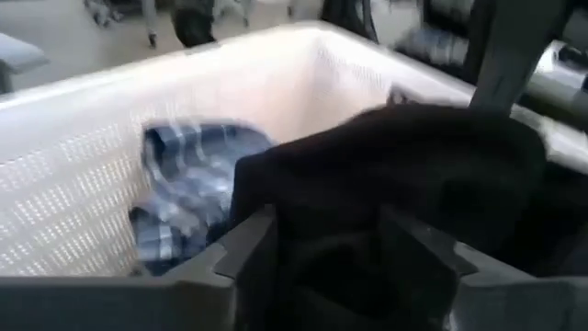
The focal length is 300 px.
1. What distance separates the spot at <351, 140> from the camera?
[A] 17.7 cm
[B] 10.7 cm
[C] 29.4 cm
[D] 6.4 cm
B
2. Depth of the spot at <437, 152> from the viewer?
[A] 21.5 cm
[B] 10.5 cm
B
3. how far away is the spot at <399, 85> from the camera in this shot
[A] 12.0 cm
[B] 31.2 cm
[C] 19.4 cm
B
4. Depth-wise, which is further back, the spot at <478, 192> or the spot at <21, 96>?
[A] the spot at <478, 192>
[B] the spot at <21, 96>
B
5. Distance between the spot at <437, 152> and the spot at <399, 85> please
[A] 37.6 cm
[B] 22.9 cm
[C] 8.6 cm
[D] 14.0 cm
B
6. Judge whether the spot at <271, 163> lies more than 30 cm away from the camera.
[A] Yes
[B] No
B
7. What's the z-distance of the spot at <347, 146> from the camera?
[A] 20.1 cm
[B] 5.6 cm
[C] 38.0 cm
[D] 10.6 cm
D
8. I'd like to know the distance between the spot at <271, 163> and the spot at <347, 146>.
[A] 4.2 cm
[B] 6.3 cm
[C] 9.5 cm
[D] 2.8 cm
D
